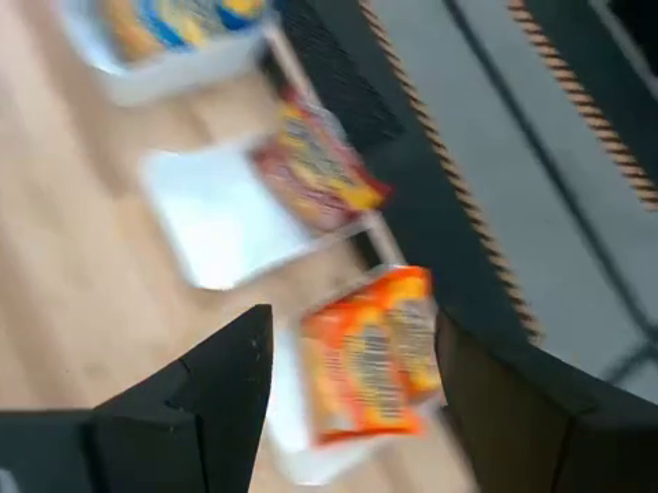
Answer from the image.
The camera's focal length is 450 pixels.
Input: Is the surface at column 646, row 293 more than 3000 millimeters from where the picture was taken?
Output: no
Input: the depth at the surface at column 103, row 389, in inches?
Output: 15.9
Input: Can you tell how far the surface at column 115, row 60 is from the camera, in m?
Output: 0.462
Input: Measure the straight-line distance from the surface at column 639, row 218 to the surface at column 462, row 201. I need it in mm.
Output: 808
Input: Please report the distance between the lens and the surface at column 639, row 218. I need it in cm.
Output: 180.4
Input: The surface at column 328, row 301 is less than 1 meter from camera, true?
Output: yes
